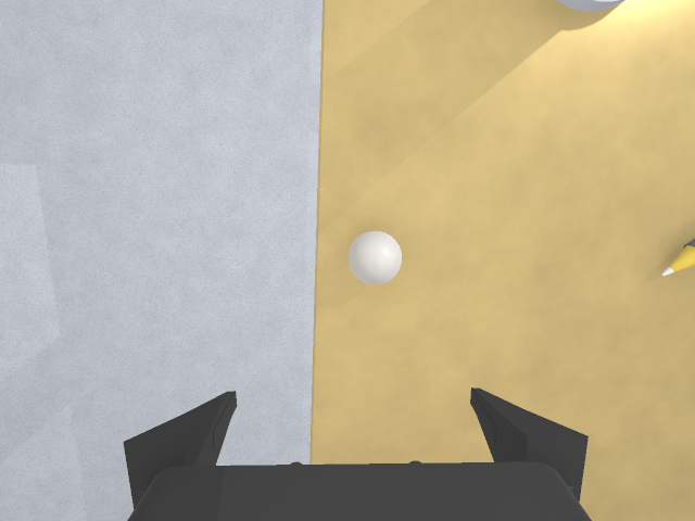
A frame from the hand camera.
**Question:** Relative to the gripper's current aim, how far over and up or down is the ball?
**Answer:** 0.017 m to the right, 0.037 m up

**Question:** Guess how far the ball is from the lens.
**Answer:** 0.267 m

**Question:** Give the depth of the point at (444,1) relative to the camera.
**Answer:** 0.265 m

